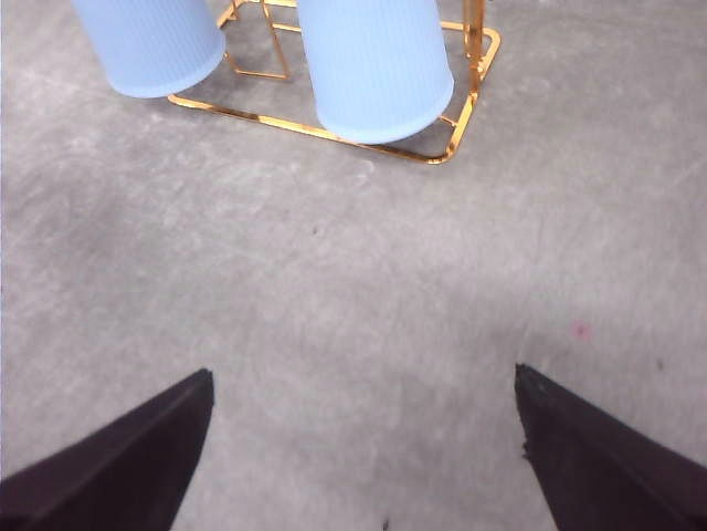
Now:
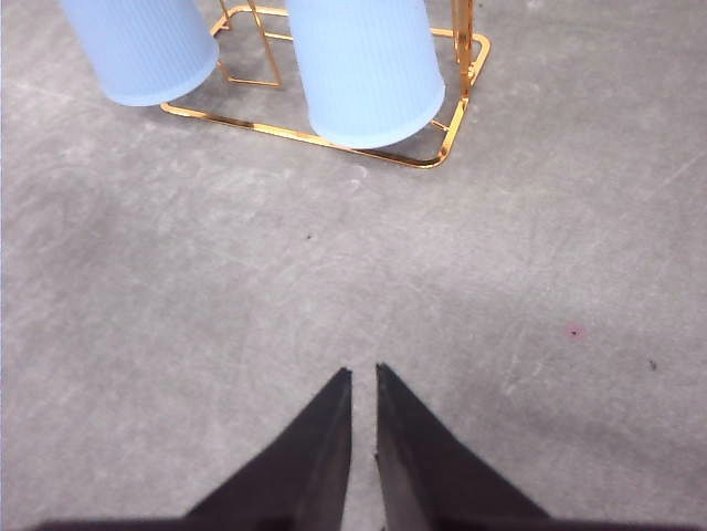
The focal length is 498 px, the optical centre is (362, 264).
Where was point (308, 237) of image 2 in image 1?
[314, 231]
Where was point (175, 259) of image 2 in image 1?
[181, 251]
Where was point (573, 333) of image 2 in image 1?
[580, 332]
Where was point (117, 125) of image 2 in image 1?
[124, 116]
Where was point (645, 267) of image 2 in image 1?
[653, 266]
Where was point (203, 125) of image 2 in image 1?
[210, 117]
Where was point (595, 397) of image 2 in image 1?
[601, 396]
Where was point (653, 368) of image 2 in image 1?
[660, 368]
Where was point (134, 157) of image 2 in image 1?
[140, 148]
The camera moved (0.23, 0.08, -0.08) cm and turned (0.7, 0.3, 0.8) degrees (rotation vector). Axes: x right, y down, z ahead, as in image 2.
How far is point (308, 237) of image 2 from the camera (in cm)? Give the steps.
In image 1: (314, 231)
Lens distortion: small
With the camera's turn undone = (314, 231) rotated by (-0.7, -0.3, -0.8) degrees = (311, 238)
Parallax in x = 311 - 308 = 3 px, too small to triangulate
Estimated depth ≈ 30.7 cm
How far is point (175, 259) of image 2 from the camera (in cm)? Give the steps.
In image 1: (181, 251)
Lens distortion: small
With the camera's turn undone = (181, 251) rotated by (-0.7, -0.3, -0.8) degrees = (178, 260)
Parallax in x = 178 - 175 = 3 px, too small to triangulate
Estimated depth ≈ 31.4 cm
